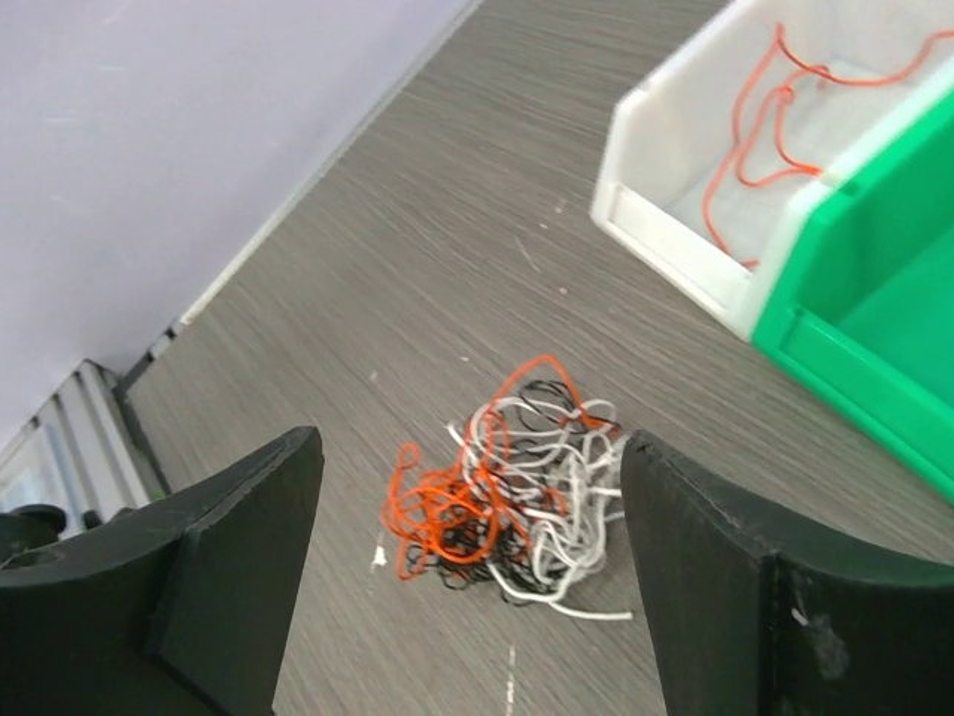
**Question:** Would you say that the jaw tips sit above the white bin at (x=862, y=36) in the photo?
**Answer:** No.

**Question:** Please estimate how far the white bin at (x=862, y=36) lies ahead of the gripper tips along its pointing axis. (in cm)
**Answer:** 27.2 cm.

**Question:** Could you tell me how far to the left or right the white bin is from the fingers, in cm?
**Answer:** Right: 20.9 cm.

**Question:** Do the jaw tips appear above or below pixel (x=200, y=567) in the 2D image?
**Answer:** Above.

